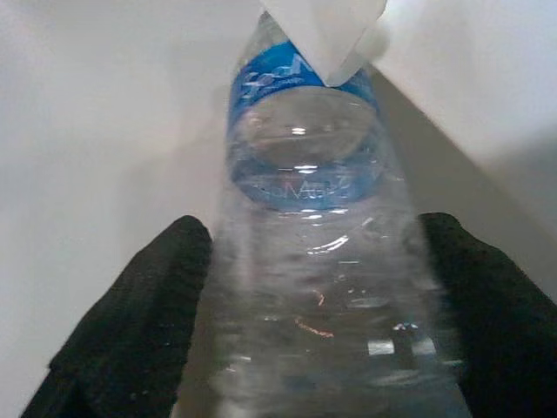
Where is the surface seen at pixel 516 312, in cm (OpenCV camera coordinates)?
(4.3, 1.9, 6.3)

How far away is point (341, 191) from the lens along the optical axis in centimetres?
8.6

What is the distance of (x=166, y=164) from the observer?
0.13 meters

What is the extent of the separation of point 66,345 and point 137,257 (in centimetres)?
2.1

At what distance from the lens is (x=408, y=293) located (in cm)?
7.3

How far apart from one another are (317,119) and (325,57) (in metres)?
0.02

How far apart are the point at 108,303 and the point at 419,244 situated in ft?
0.21

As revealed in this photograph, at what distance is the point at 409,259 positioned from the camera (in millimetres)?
78

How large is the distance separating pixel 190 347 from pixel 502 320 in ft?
0.20

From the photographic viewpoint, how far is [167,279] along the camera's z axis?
6.9 cm

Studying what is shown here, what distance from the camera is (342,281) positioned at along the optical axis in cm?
7.8

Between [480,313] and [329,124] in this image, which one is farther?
[329,124]

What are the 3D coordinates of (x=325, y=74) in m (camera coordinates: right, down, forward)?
(0.013, -0.038, 0.098)

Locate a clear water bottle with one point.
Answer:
(309, 252)

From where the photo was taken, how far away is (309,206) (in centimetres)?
8.5

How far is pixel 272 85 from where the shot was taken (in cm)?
9.7
